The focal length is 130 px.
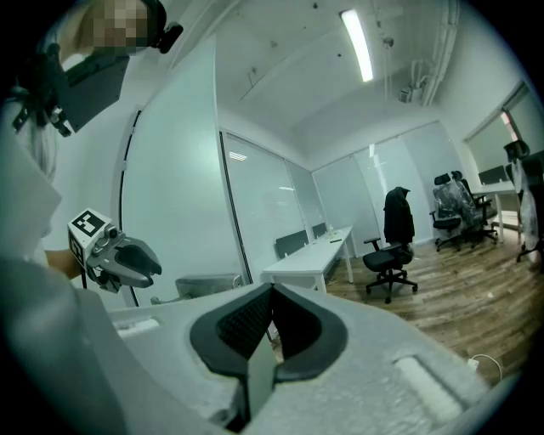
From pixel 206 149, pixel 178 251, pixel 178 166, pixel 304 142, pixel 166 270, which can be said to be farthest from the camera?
pixel 304 142

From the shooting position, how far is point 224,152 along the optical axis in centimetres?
121.4

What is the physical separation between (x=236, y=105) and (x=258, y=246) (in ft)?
7.00

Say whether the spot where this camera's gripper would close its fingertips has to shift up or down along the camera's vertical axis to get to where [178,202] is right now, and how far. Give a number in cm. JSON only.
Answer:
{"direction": "up", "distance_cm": 16.7}

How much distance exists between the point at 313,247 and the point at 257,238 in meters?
0.80

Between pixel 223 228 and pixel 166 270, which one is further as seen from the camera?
pixel 223 228

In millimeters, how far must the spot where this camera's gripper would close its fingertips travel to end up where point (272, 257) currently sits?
1327

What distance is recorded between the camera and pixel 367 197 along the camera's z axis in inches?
93.27

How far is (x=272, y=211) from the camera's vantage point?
5.185 ft

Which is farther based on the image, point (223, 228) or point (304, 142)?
point (304, 142)

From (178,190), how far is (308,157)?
3.02m

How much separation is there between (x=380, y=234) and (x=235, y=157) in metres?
3.02

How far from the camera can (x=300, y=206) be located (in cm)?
216.5

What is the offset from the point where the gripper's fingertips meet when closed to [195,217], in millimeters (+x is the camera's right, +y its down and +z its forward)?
(-588, -64, 762)

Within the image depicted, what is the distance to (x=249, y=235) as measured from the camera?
1232 millimetres

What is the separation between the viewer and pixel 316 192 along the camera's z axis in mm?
2985

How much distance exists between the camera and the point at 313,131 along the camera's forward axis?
280.9 cm

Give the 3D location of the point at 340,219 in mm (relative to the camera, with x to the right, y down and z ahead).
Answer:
(1519, 26, 2779)

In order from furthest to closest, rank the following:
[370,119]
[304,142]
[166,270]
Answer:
[304,142], [370,119], [166,270]

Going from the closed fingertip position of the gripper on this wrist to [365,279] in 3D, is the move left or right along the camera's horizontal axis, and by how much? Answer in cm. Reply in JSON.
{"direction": "right", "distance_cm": 138.3}

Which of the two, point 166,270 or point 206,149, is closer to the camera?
point 166,270

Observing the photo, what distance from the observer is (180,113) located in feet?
2.80

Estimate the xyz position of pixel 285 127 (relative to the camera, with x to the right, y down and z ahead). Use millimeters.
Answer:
(251, -2211, 2707)

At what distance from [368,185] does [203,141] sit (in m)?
2.98

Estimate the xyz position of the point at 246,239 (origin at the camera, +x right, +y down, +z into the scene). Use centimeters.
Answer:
(-27.3, 19.7, 119.4)

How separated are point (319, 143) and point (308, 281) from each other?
303.0cm

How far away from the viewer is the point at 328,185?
2.88m
